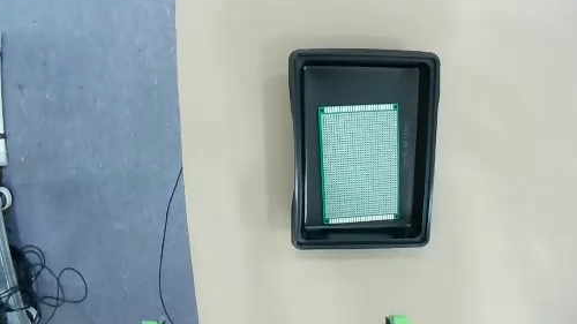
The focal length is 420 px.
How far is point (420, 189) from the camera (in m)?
0.391
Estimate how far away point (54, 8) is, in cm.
113.7
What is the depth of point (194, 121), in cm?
40.0
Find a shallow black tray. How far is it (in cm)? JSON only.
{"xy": [327, 76], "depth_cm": 38.4}
